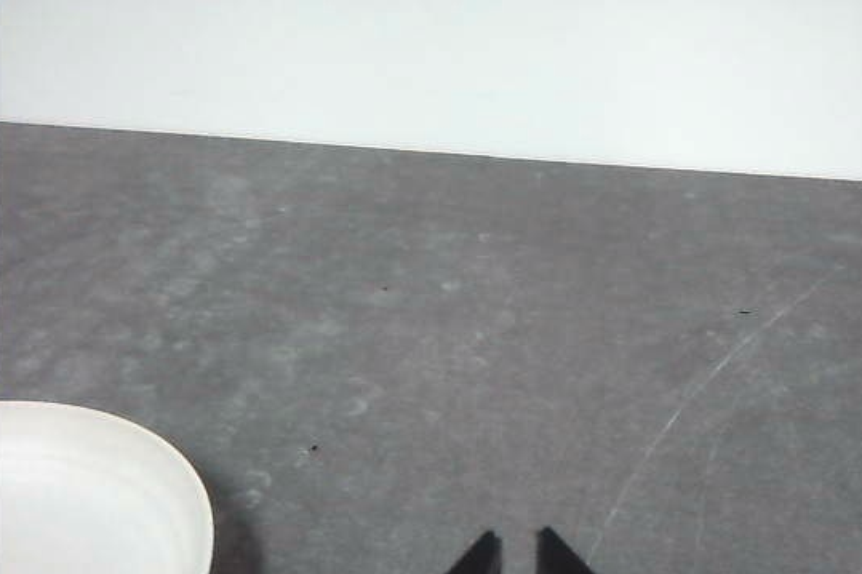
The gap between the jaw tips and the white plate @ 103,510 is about 21.9 cm.
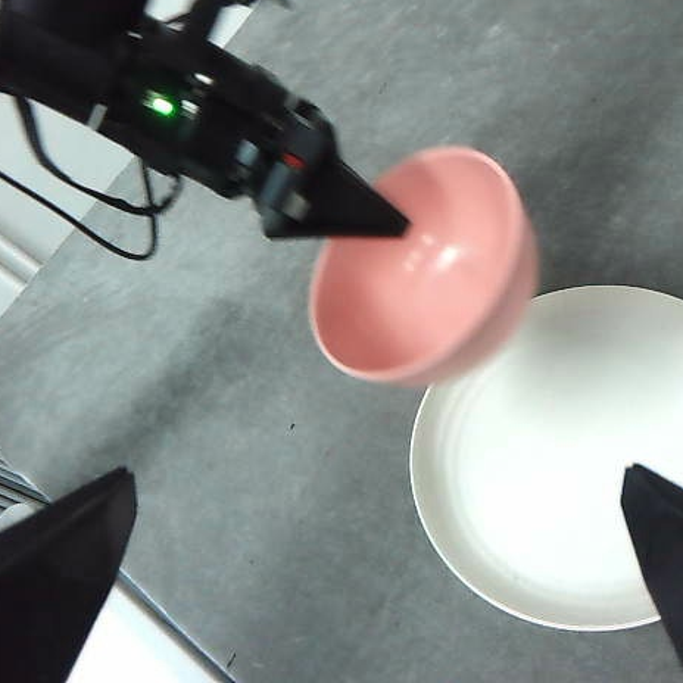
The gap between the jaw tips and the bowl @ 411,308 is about 27.7 cm.
